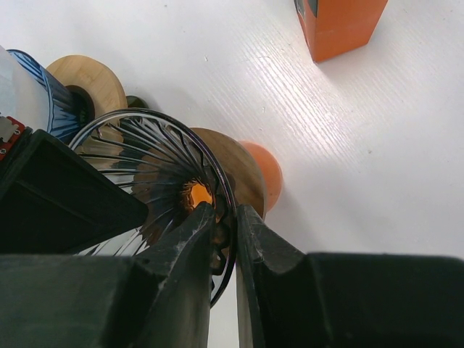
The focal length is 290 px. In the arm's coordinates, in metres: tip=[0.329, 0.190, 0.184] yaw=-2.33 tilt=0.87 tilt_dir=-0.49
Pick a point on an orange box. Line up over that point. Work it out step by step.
Orange box: pixel (337, 22)
Going straight down, the gripper lands at: (225, 207)
Error right in the picture ~ 0.058 m
Error up in the picture ~ 0.132 m
Picture right, in the arm's axes = (cos(yaw), sin(yaw)) = (cos(-2.33), sin(-2.33)) = (-0.688, -0.725)
Picture up, in the arm's axes = (-sin(yaw), cos(yaw)) = (0.725, -0.688)
Move = error right * picture right + error up * picture up = 0.058 * (-0.688, -0.725) + 0.132 * (0.725, -0.688) = (0.056, -0.133) m
Goal = tip + move = (0.329, 0.190) + (0.056, -0.133) = (0.385, 0.057) m
Length of the move = sqrt(0.056**2 + (-0.133)**2) = 0.144 m
Lined up to begin with (within 0.02 m)? 0.144 >= 0.02, so no
